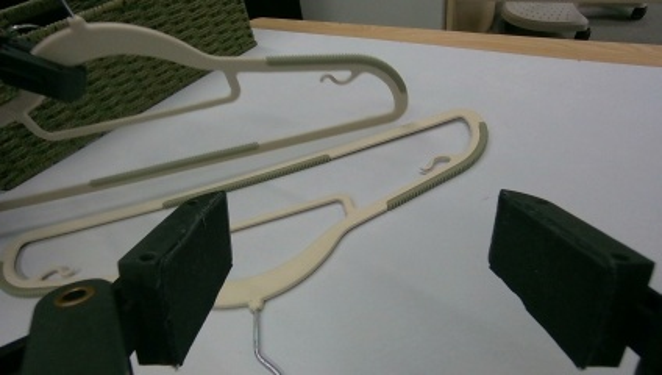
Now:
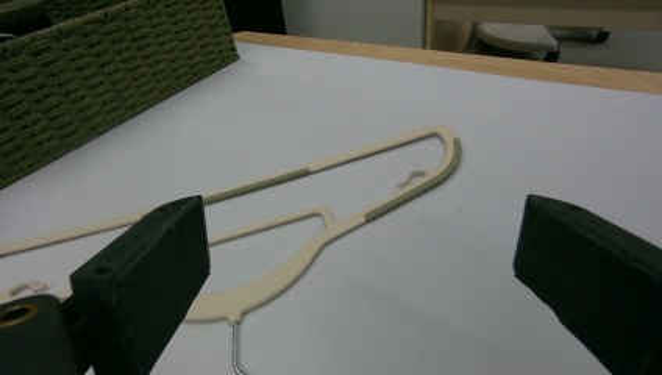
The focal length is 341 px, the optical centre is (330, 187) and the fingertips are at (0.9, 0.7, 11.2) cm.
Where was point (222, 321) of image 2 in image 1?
[244, 308]
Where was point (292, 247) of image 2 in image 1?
[313, 235]
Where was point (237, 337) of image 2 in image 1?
[259, 324]
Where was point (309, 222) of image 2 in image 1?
[330, 210]
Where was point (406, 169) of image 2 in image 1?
[430, 155]
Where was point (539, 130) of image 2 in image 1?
[572, 112]
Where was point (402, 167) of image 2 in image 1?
[425, 153]
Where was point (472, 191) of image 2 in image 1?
[499, 177]
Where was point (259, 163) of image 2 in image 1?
[279, 149]
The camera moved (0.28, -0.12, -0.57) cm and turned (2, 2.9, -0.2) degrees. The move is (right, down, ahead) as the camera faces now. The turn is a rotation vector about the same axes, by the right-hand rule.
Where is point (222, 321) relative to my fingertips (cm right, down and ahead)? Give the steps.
Match in image 1: (244, 308)
Lens distortion: small
With the camera's turn undone = (244, 308) rotated by (-2, -2.9, 0.2) degrees = (224, 323)
Parallax in x = 224 - 222 = 2 px, too small to triangulate
Estimated depth ≈ 20.6 cm
Right of the camera = (x - centre x) × depth / focal length = (222 - 330) × 20.6 / 341 = -6.5 cm
Down from the camera = (y - centre y) × depth / focal length = (321 - 187) × 20.6 / 341 = 8.1 cm
From the fingertips = (right, down, depth) - fingertips = (-6.5, 8.1, 20.6) - (0.9, 0.7, 11.2) = (-7.4, 7.4, 9.4) cm
Would the fingertips close on that exact spot? no
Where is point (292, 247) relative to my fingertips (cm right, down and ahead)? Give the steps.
Match in image 1: (313, 235)
Lens distortion: small
With the camera's turn undone = (313, 235) rotated by (-2, -2.9, 0.2) degrees = (295, 247)
Parallax in x = 295 - 292 = 3 px, too small to triangulate
Estimated depth ≈ 24.1 cm
Right of the camera = (x - centre x) × depth / focal length = (292 - 330) × 24.1 / 341 = -2.7 cm
Down from the camera = (y - centre y) × depth / focal length = (247 - 187) × 24.1 / 341 = 4.2 cm
From the fingertips = (right, down, depth) - fingertips = (-2.7, 4.2, 24.1) - (0.9, 0.7, 11.2) = (-3.6, 3.5, 12.9) cm
Would the fingertips close on that exact spot? no
